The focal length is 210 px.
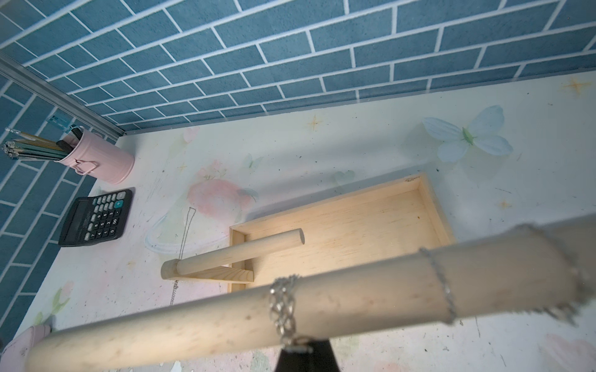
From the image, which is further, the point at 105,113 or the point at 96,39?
the point at 105,113

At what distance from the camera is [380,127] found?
372 millimetres

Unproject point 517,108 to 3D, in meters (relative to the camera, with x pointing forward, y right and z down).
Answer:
(0.309, 0.320, -0.117)

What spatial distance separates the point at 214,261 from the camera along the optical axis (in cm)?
20.8

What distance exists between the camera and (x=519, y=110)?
30.7cm

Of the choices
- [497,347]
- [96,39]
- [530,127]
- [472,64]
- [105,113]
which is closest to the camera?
[497,347]

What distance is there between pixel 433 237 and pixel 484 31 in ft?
0.918

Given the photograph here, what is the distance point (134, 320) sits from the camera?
0.292ft

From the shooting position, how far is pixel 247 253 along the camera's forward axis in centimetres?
20.1

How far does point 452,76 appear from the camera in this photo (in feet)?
1.183

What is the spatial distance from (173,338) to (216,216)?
1.175 feet

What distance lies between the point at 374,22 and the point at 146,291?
58.4 cm

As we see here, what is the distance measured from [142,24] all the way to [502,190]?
615 mm

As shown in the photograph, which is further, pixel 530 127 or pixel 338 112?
pixel 338 112

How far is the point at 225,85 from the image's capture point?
0.461m

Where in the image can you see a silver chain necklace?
(282, 309)

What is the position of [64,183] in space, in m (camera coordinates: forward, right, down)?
(0.595, -0.673, -0.025)

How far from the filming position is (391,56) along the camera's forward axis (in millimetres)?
346
